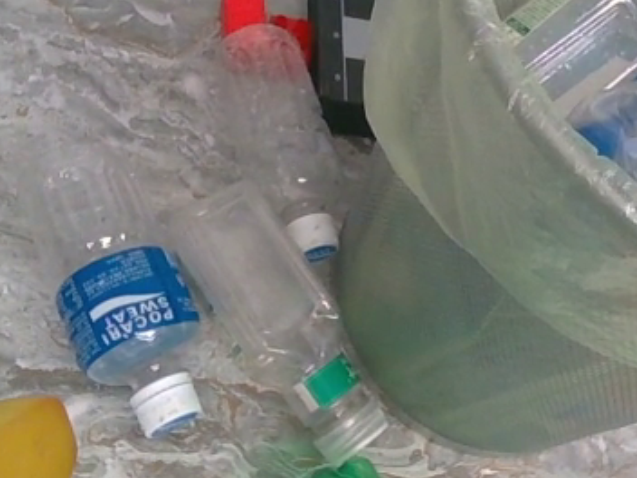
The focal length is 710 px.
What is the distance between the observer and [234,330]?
0.396 metres

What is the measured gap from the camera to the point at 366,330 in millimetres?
409

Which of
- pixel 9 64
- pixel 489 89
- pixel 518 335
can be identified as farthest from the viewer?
pixel 9 64

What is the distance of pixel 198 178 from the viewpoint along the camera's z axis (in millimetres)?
487

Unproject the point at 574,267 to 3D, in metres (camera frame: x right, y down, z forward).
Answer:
(0.079, 0.009, 0.213)

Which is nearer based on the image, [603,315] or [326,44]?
[603,315]

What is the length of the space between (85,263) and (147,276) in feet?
0.110

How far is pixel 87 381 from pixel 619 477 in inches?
12.97

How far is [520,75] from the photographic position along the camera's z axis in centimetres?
19.6

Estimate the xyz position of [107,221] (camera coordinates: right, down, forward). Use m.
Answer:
(-0.110, -0.010, 0.395)

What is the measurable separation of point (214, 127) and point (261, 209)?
11.8cm

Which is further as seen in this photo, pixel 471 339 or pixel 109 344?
pixel 109 344

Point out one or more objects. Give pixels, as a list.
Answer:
- clear green-tagged bottle (270, 303)
- red-capped clear bottle (261, 86)

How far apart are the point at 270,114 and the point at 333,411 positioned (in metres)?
0.184

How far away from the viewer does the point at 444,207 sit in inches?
10.12

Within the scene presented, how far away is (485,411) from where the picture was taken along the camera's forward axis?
0.360 m

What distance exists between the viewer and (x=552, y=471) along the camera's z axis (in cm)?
44.4

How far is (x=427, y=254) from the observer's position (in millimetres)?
312
